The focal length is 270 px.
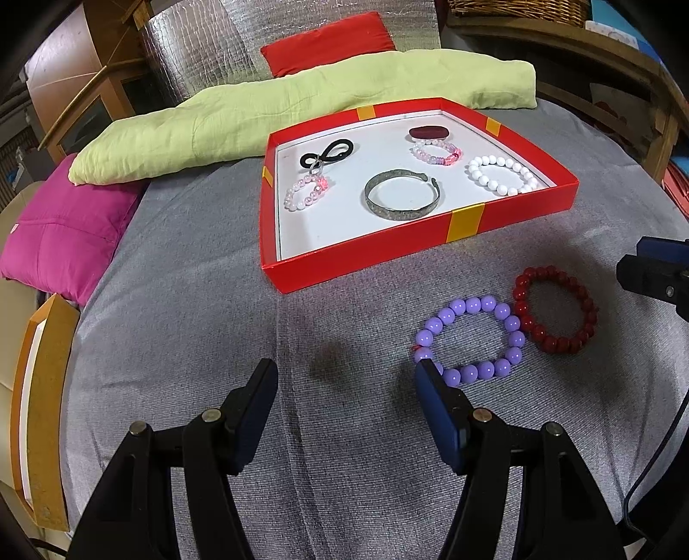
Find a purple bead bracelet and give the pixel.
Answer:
[471, 339]

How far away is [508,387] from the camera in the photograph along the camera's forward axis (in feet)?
0.36

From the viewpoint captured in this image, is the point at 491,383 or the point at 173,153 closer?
the point at 491,383

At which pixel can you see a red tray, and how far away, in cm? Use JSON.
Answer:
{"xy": [508, 218], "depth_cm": 16.0}

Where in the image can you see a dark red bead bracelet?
(556, 315)

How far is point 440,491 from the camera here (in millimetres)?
94

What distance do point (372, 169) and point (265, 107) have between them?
21.0cm

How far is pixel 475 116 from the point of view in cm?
24.7

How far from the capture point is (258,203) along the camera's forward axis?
0.26 meters

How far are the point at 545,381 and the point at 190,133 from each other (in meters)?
0.46

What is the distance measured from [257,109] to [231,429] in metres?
0.39

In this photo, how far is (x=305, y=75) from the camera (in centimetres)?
31.3

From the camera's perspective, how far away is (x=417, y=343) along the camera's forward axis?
13.3cm

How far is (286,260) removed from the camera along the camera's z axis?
156 mm

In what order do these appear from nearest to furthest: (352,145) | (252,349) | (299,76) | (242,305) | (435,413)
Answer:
(435,413)
(252,349)
(242,305)
(352,145)
(299,76)

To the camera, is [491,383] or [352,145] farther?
[352,145]

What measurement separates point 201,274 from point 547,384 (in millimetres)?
269

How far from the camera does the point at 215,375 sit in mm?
152

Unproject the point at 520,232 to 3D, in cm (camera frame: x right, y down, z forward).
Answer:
(13.2, -4.7, 16.1)

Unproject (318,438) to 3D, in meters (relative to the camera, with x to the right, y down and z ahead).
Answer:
(-0.013, 0.073, 0.120)
